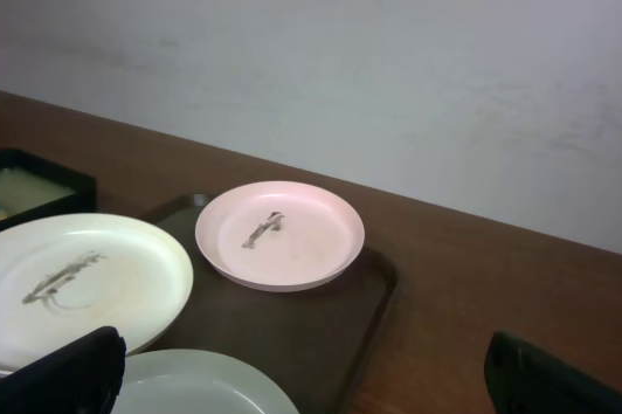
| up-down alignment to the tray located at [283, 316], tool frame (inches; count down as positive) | 6.4 |
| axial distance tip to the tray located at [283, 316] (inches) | 8.1 |
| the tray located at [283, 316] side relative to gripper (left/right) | left |
